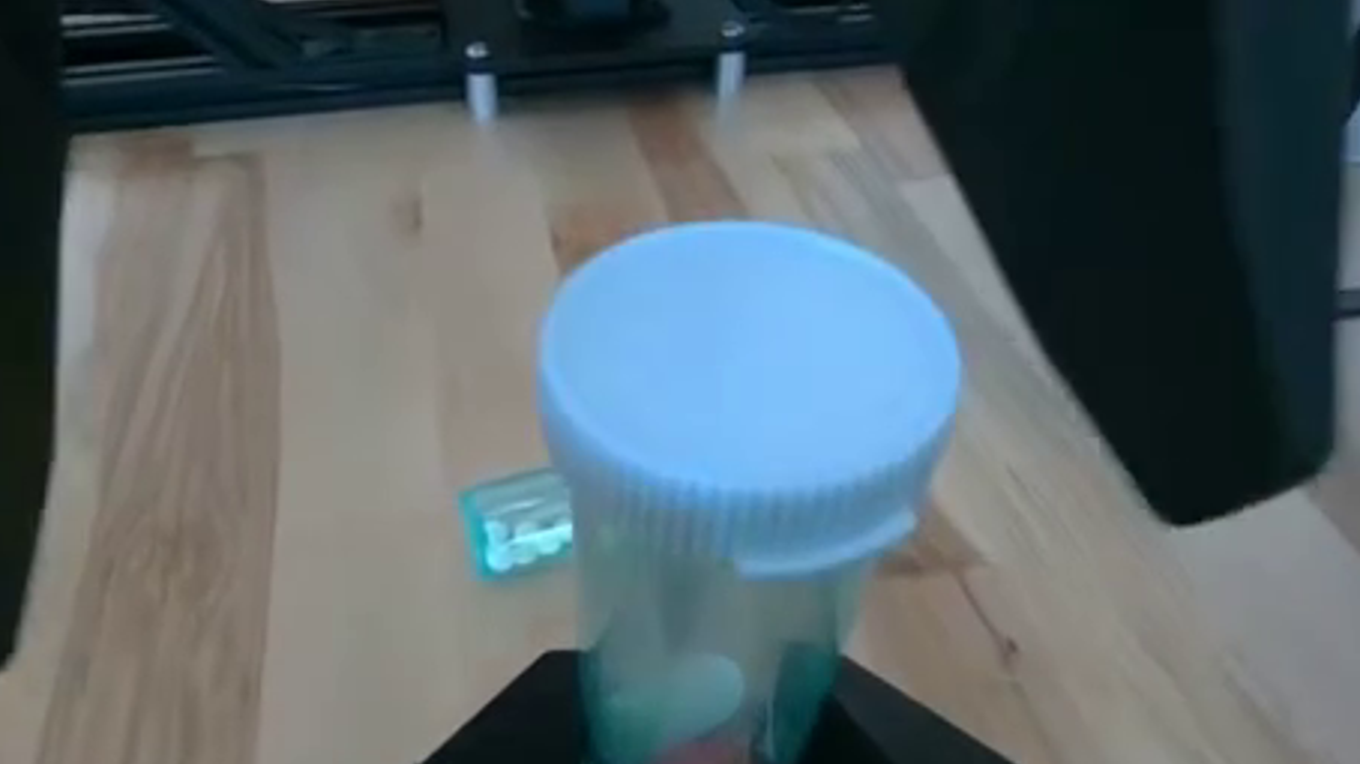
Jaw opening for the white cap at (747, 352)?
That'd be about 2.7 cm.
